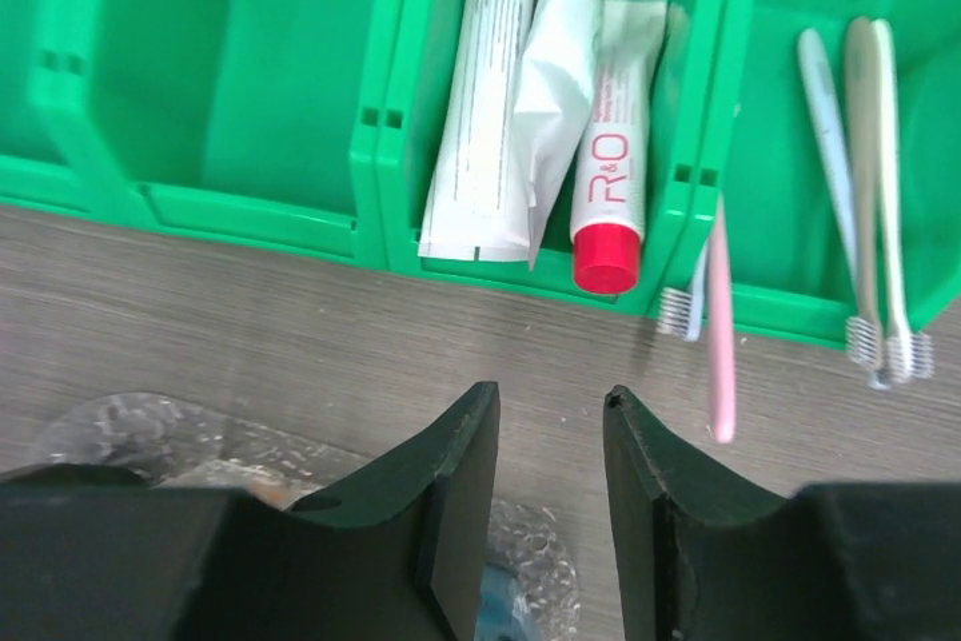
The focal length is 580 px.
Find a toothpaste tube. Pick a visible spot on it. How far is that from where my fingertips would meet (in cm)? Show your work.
Where the fingertips would meet: at (547, 398), depth ≈ 14.9 cm
Toothpaste tube: at (606, 214), depth ≈ 23.1 cm
Forward = object depth - fingertip depth = 23.1 - 14.9 = 8.2 cm
Right of the fingertips ≈ 2.2 cm
Down from the fingertips ≈ -6.3 cm
Distance = √(forward² + right² + down²) = √(8.2² + 2.2² + (-6.3)²) = 10.6 cm
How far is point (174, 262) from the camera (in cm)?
29.5
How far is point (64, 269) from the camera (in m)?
0.294
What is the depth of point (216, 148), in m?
0.292
